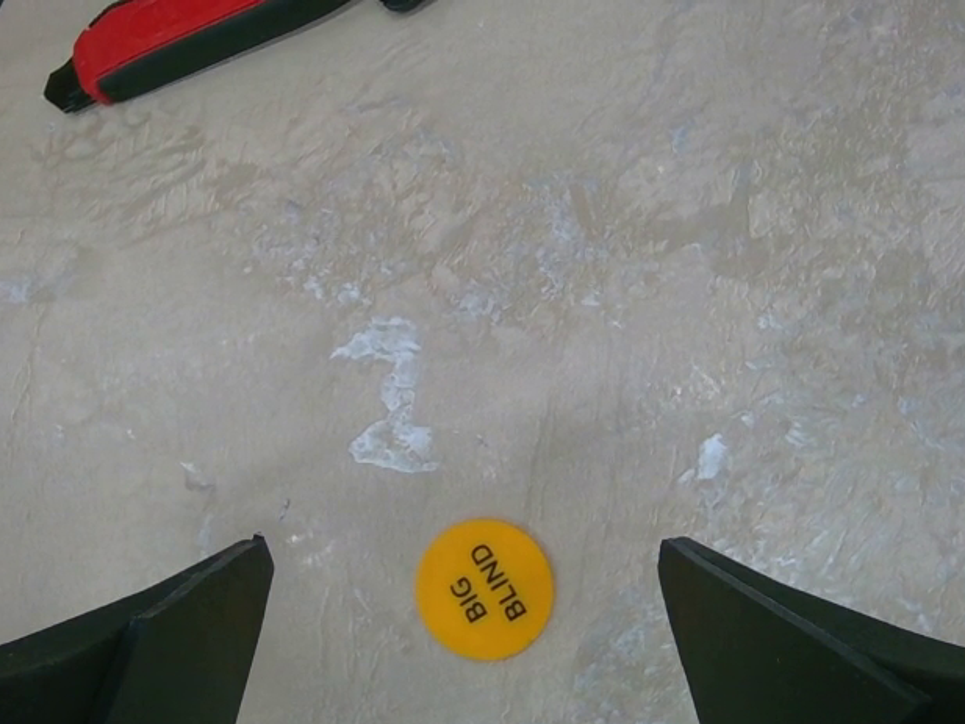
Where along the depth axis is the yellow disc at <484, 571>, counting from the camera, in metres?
The camera is 0.240 m from the yellow disc at <484, 571>.

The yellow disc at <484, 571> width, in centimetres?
Best guess: 4.8 cm.

